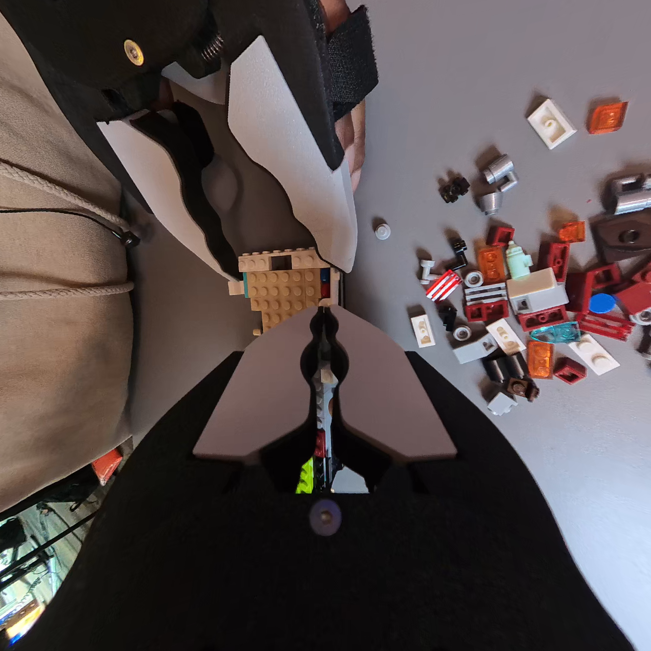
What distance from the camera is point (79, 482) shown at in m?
2.129

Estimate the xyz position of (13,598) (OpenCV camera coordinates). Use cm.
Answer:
(-353.9, 310.1, 309.7)

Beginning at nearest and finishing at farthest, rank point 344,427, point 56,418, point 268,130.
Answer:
point 344,427, point 268,130, point 56,418

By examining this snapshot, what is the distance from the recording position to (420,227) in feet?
0.450

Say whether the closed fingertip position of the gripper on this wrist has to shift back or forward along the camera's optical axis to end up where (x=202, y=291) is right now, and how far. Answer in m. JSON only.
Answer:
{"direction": "forward", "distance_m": 0.075}

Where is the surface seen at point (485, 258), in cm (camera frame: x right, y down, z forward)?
(7.3, -3.1, 12.5)

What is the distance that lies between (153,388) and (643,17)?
0.378 meters

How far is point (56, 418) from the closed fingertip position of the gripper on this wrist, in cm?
23.4

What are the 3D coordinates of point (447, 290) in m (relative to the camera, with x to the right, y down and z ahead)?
(0.059, -0.017, 0.132)

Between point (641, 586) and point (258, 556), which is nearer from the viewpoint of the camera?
point (258, 556)

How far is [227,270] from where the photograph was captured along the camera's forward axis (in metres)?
0.161

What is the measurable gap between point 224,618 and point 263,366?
59 millimetres

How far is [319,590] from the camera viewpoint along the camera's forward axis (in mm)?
41

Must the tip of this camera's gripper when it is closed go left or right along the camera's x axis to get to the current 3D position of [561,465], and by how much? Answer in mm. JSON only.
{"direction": "right", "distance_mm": 109}

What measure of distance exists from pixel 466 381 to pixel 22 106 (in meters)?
0.308

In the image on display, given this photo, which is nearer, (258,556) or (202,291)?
(258,556)

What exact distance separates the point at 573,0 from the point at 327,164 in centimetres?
10.9

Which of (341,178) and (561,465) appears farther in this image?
(561,465)

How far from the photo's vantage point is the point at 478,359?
0.443ft

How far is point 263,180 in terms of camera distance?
17.5cm

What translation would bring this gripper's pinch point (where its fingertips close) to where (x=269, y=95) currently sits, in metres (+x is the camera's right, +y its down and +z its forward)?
(-0.017, -0.064, -0.058)

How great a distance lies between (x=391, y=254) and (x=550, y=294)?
0.233ft

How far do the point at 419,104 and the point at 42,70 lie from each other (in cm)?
14.9

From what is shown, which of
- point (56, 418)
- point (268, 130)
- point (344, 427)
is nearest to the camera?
point (344, 427)

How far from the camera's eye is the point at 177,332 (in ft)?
0.800

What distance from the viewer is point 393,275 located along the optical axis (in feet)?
0.484

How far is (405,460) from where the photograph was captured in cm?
6.3
